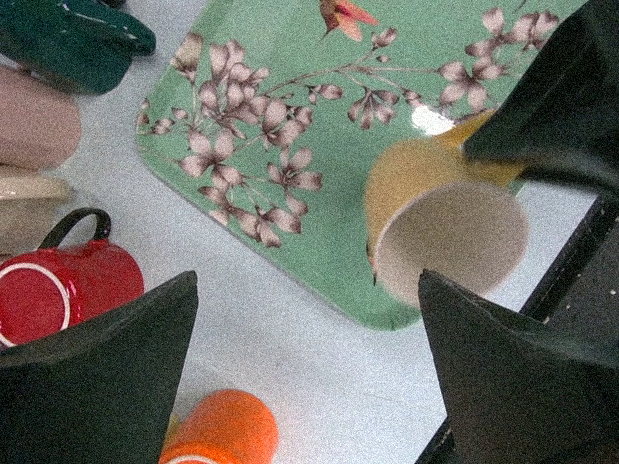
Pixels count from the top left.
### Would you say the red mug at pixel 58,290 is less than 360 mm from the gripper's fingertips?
Yes

